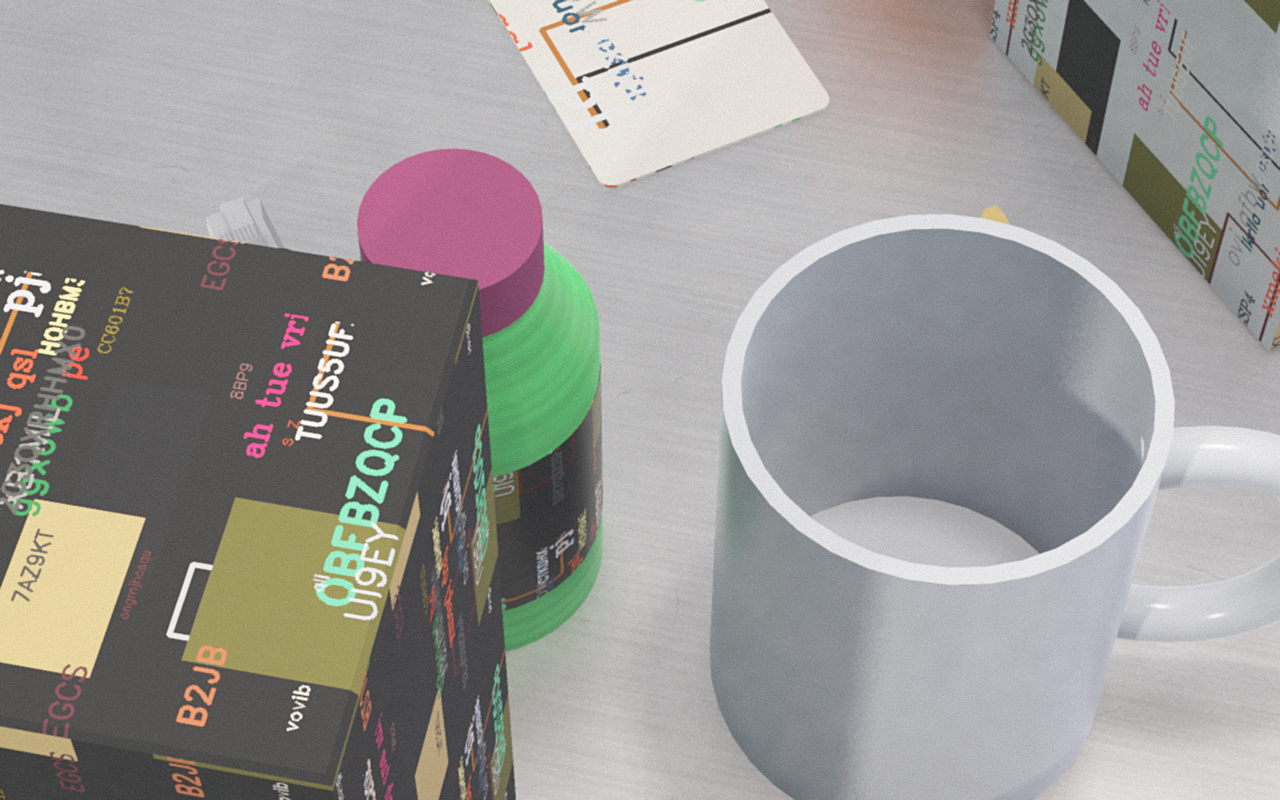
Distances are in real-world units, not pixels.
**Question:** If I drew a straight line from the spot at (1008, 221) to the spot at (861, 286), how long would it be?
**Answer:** Approx. 110 mm.

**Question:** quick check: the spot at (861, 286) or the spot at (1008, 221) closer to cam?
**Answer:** The spot at (861, 286).

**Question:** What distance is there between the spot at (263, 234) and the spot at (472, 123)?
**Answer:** Approx. 56 mm.

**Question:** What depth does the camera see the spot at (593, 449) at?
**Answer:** Approx. 497 mm.

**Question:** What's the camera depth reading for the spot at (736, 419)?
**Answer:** Approx. 450 mm.

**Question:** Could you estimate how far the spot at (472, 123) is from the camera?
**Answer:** Approx. 598 mm.

